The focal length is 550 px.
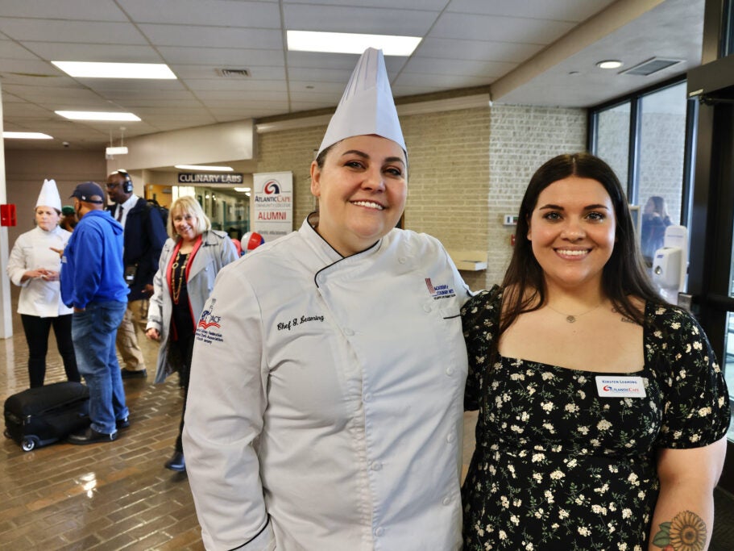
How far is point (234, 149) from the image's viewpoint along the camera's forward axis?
10803mm

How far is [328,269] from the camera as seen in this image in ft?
4.35

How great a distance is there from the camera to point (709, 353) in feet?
4.35

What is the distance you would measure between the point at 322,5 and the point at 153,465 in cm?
402

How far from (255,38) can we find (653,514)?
575cm

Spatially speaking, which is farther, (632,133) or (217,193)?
(217,193)

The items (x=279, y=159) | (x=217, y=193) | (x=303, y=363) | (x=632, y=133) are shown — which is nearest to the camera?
(x=303, y=363)

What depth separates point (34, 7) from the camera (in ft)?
16.2

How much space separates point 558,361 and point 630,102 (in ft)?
22.5

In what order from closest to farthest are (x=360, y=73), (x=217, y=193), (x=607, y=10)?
(x=360, y=73), (x=607, y=10), (x=217, y=193)

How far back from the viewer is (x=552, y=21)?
5203 mm

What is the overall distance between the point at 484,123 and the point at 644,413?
7001 millimetres

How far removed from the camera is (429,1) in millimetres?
4746

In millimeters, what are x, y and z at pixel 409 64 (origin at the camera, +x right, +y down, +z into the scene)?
(523, -2591, 6703)

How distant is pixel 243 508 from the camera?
4.06 ft

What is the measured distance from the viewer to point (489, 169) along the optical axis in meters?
7.71

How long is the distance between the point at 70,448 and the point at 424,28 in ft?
15.9

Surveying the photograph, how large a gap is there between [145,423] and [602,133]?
22.8ft

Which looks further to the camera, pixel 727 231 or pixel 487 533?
pixel 727 231

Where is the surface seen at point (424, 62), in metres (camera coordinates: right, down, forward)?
(0.69, -2.58, 6.62)

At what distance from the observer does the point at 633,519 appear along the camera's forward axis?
50.3 inches

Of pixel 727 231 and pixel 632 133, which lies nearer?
pixel 727 231

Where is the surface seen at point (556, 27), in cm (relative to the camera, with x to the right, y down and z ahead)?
(185, -242, 536)
